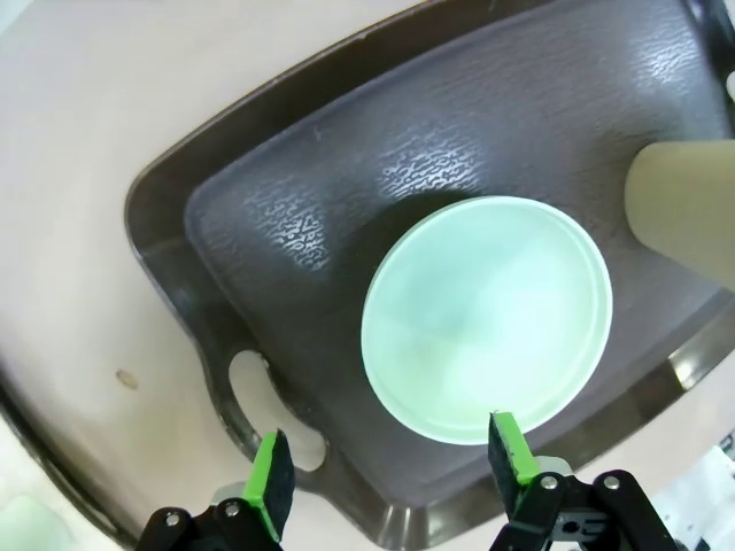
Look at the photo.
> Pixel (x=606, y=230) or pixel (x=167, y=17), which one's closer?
pixel (x=167, y=17)
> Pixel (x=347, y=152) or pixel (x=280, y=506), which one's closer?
pixel (x=280, y=506)
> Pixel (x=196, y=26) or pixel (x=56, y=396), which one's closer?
pixel (x=196, y=26)
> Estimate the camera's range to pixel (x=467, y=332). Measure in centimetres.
18.8 cm
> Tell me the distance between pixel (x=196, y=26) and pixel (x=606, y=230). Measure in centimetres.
23.7 cm
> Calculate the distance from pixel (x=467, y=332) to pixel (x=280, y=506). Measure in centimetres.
11.6 cm
